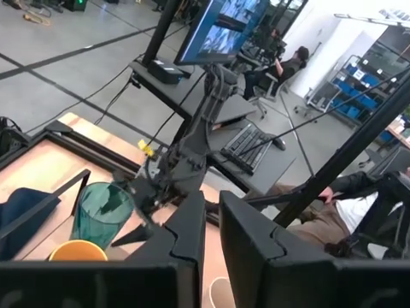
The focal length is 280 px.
Prompt: Tell me the distance from the camera to the table at (32,245).
Response: Roughly 0.52 m

Prompt: Pixel (299,58) is how far from the camera?
Response: Roughly 5.01 m

Prompt: What's the camera's distance to pixel (132,137)?
Response: Roughly 2.62 m

Prompt: Give me the depth of pixel (393,115).
Response: Roughly 0.66 m

Prompt: How far into the scene is pixel (219,56), counting from the camera?
Response: Roughly 1.43 m

Prompt: distance pixel (219,56) and the table at (32,245)
Response: Roughly 1.21 m

